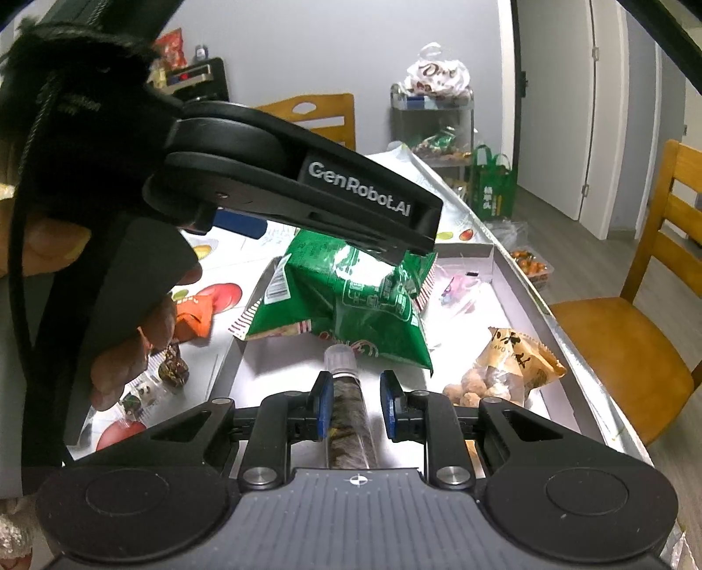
Q1. Which one is deeper in the image, point x=321, y=333 or point x=344, y=53? Answer in JSON.
A1. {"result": "point x=344, y=53"}

Q2. What is the distance between the camera and the capped tube? I need it in inches. Answer in JSON.
A2. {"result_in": 4.8}

Q3. Check: the grey tray at x=513, y=281 nearer than 10 inches to camera? Answer in JSON.
A3. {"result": true}

